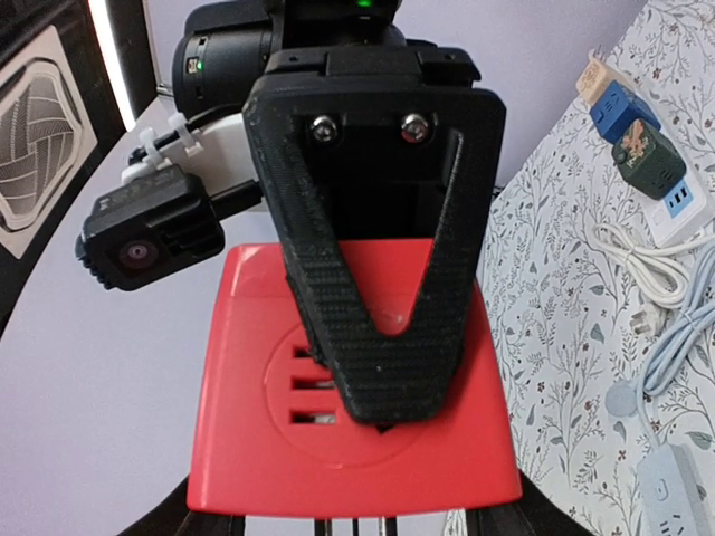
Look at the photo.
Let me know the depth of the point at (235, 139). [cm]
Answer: 12.9
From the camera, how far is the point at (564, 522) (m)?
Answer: 0.053
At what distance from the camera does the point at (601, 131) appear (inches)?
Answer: 14.3
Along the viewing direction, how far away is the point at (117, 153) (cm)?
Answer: 77.4
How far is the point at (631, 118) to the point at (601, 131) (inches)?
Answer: 1.7
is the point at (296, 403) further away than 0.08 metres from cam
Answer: no
